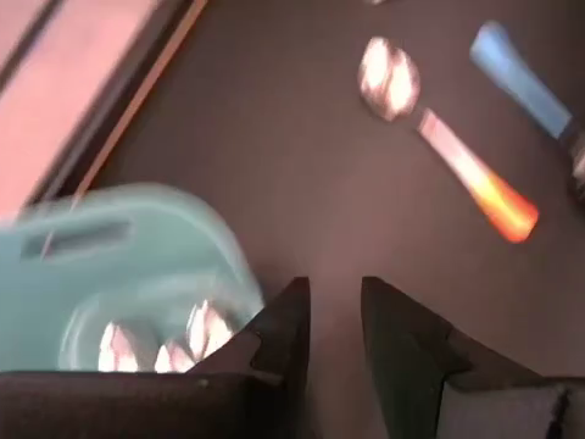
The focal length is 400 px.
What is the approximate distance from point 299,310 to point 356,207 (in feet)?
0.681

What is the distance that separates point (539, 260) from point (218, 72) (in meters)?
0.279

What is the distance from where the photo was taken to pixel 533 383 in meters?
0.039

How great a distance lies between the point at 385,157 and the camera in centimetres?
28.9

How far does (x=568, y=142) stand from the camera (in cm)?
27.1

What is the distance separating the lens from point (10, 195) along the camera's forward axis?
127.7cm

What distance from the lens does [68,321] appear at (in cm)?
28.0

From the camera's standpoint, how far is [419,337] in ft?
0.228

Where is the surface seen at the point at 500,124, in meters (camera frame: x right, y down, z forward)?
(0.150, -0.068, 0.282)

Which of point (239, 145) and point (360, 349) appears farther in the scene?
point (239, 145)

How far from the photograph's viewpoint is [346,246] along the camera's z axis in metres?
0.277

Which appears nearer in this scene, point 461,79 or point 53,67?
point 461,79

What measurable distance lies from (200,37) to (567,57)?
11.44 inches

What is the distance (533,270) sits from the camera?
25.4 cm

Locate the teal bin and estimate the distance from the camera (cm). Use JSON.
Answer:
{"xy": [87, 268], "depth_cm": 24.5}

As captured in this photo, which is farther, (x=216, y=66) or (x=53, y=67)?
(x=53, y=67)

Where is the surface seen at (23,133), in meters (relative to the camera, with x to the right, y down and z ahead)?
(-0.909, -0.291, 1.336)

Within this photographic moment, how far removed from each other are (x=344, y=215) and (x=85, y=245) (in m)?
0.165
